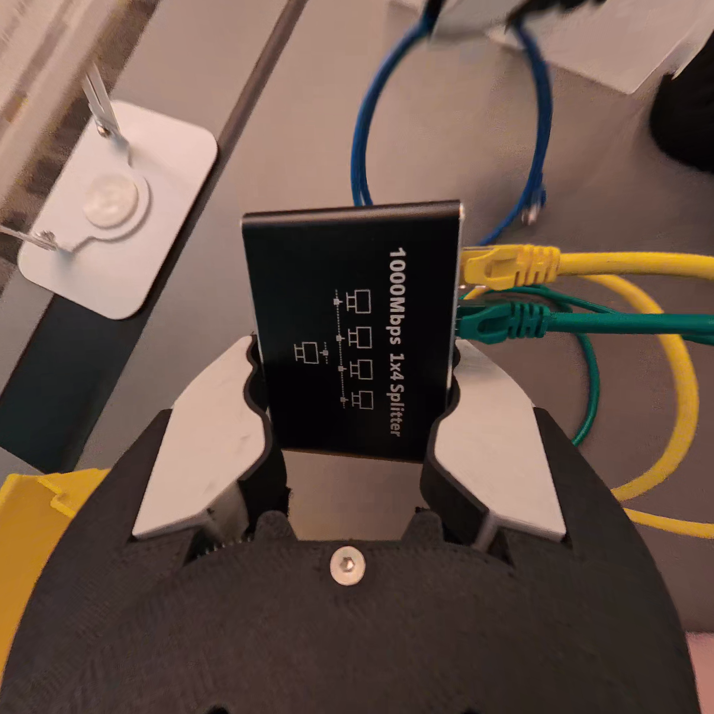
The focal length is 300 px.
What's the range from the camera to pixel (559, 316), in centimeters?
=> 9.1
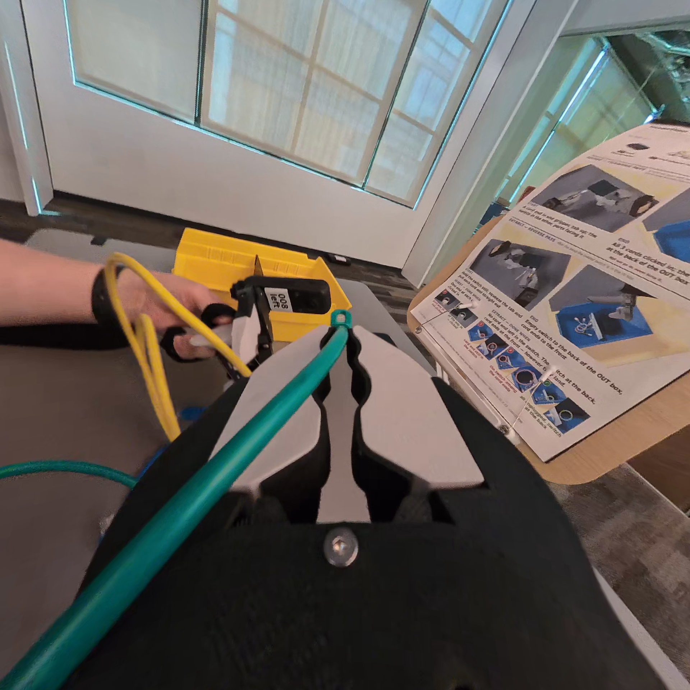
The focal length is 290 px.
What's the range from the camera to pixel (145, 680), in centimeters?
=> 3.7
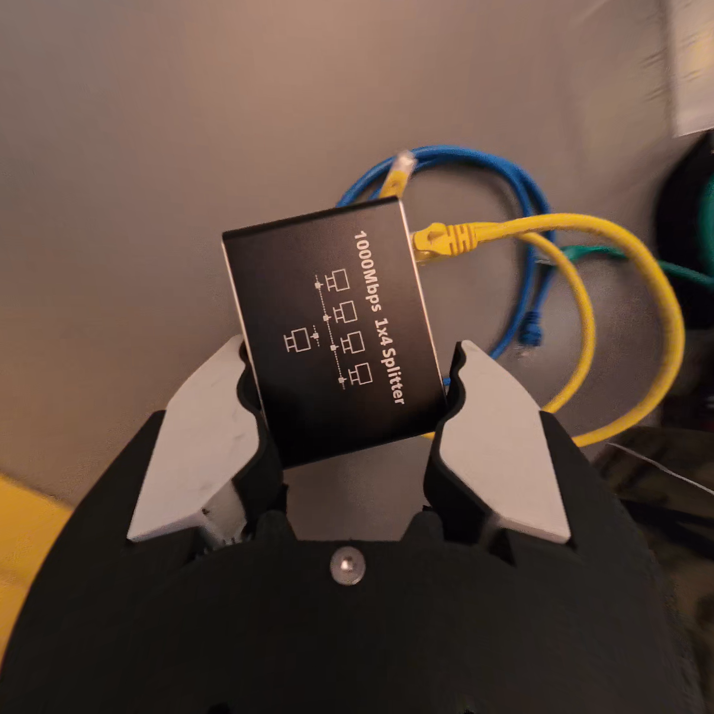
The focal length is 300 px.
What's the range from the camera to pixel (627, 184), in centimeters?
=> 24.9
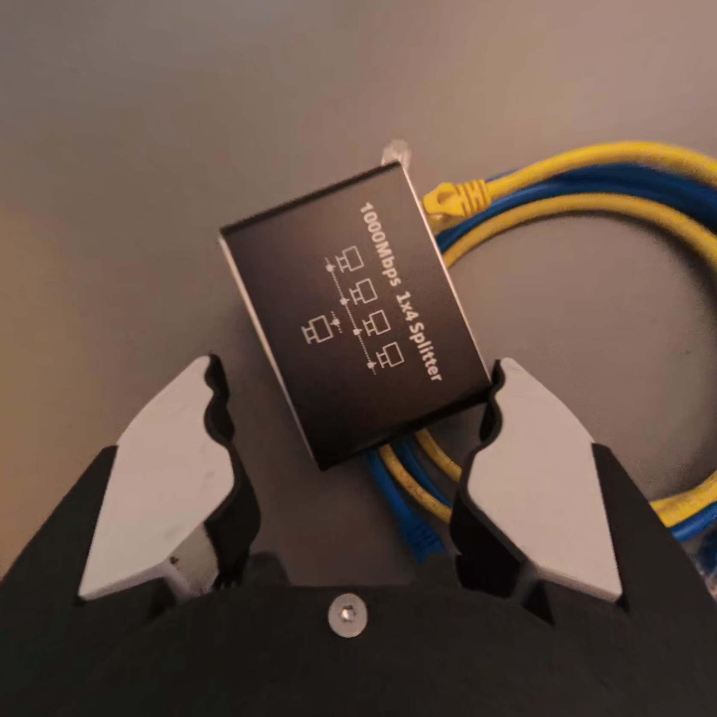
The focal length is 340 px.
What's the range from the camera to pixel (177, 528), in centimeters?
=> 6.4
